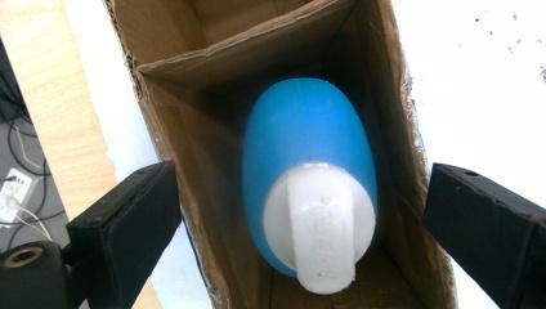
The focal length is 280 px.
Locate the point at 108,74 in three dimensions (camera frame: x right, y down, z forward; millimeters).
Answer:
(-169, -84, 288)

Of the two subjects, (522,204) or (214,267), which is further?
(214,267)

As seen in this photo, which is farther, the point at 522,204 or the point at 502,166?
the point at 502,166

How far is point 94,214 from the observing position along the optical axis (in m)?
0.063

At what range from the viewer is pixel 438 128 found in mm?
266

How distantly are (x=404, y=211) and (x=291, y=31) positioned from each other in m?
0.099

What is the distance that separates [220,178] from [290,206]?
0.305 ft

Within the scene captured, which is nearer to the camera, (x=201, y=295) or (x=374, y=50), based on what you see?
(x=374, y=50)

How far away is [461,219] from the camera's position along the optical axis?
77mm

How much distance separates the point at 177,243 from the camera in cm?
31.7

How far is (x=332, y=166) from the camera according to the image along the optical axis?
3.13 inches

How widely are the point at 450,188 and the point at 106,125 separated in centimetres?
31.6

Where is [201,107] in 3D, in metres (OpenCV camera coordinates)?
(-0.044, -0.030, 0.176)

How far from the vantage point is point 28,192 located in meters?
1.043

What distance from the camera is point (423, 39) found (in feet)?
0.846

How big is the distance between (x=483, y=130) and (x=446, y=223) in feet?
0.781

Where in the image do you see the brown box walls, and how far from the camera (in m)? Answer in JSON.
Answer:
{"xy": [187, 129], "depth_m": 0.141}

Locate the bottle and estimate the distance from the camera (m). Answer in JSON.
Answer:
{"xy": [308, 140], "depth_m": 0.100}

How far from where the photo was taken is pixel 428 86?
0.860 feet
